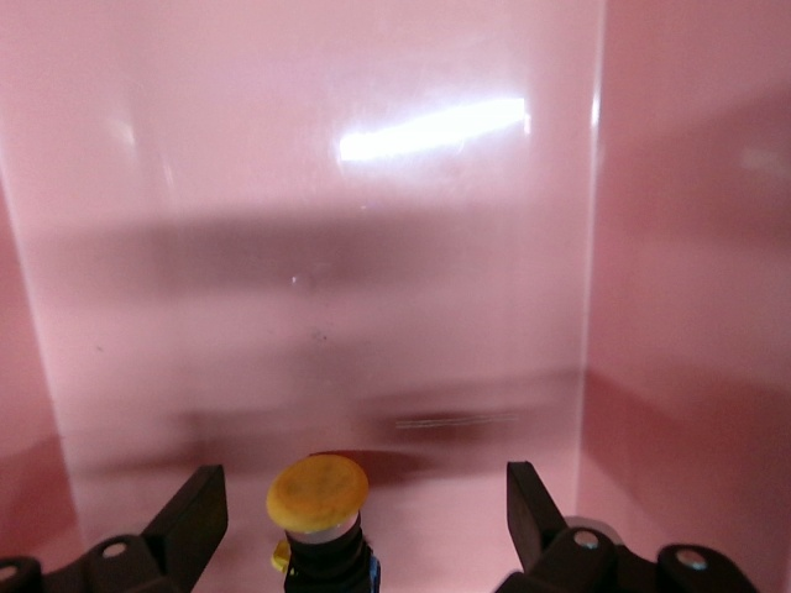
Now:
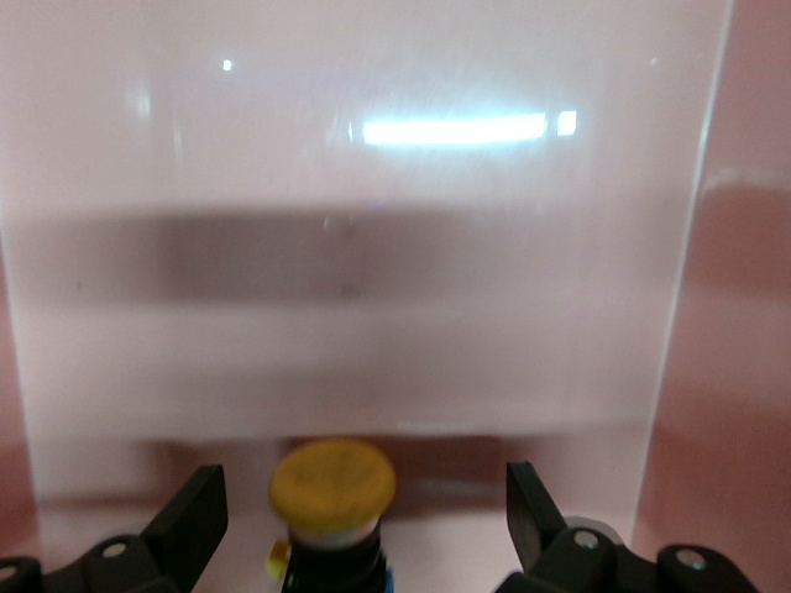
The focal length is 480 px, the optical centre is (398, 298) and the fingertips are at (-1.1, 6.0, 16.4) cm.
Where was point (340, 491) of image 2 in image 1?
[322, 499]
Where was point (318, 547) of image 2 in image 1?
[309, 543]
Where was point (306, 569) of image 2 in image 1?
[302, 562]
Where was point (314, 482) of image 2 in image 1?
[301, 492]
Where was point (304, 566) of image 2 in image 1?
[301, 559]
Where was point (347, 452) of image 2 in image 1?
[328, 465]
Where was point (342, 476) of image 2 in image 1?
[324, 486]
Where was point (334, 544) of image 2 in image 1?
[322, 539]
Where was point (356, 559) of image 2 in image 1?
[343, 548]
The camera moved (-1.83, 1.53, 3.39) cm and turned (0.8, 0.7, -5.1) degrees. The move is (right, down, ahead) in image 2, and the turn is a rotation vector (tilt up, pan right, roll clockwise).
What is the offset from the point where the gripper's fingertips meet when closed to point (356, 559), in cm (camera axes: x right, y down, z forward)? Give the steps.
In image 1: (343, 548)
Lens distortion: small
Corrected for the turn = (343, 548) rotated by (-0.8, -0.7, 5.1) degrees = (314, 551)
Disparity in x = 314 - 356 = -42 px
Pixels from centre = 314 - 398 = -84 px
Depth = (focal length × move right - pixels from centre × move ahead) / disparity = (480 × (-1.83) - (-84) × 3.39) / (-42) = (-878.4 - (-284.76)) / (-42) = -593.64 / (-42) = 14.1 cm
Right of the camera = (x - centre x) × depth / focal length = (356 - 398) × 14.1 / 480 = -1.2 cm
Down from the camera = (y - centre y) × depth / focal length = (559 - 298) × 14.1 / 480 = 7.7 cm
Offset = (right, down, depth) - fingertips = (-1.2, 7.7, 14.1) - (-1.1, 6.0, 16.4) = (-0.1, 1.7, -2.3) cm
Between the fingers? maybe
